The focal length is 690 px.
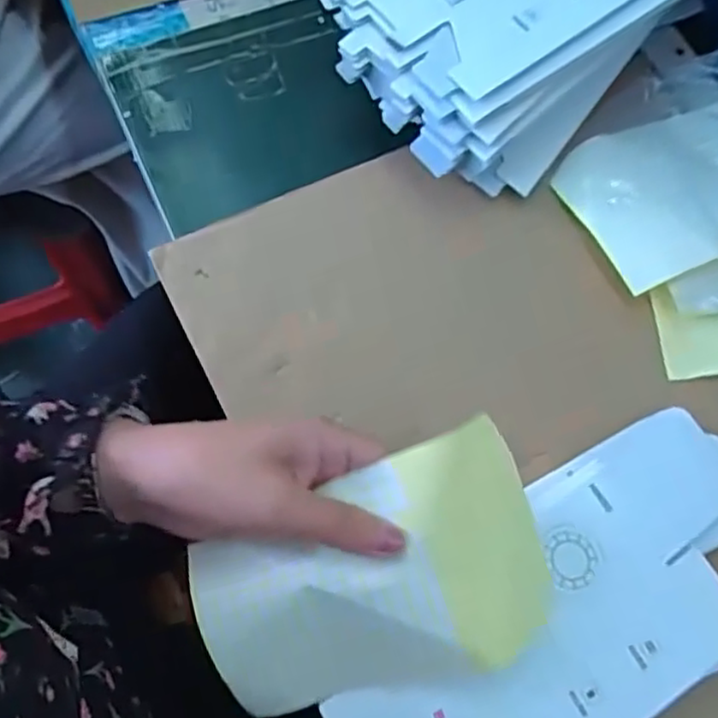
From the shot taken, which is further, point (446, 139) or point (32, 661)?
point (446, 139)

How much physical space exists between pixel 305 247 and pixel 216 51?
0.603ft

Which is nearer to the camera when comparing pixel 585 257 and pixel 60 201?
pixel 585 257

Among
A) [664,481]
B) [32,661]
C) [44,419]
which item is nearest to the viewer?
[32,661]

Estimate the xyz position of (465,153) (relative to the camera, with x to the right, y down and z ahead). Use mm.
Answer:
(67, -133, 464)

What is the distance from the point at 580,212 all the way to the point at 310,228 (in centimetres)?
17.9

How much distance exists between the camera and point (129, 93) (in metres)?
0.50

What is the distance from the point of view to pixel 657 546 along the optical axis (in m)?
0.41

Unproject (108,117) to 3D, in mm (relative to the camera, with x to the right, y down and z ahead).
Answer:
(-258, -245, 689)

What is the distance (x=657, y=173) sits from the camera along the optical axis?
1.608ft

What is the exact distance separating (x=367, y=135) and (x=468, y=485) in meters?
0.28

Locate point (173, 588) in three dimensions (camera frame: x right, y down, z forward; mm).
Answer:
(-179, 220, 632)

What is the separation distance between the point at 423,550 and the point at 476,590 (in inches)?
1.43

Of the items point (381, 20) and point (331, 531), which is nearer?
point (331, 531)

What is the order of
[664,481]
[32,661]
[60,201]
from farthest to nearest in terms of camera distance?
[60,201] → [664,481] → [32,661]

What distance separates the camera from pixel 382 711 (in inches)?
13.98

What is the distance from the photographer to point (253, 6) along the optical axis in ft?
1.78

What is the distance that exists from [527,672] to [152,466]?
0.23 metres

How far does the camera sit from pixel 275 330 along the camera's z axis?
1.461 ft

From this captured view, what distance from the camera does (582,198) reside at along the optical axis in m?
0.48

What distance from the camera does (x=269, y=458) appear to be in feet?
1.01

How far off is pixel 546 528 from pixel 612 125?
1.017ft

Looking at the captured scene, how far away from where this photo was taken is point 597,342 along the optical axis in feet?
1.57
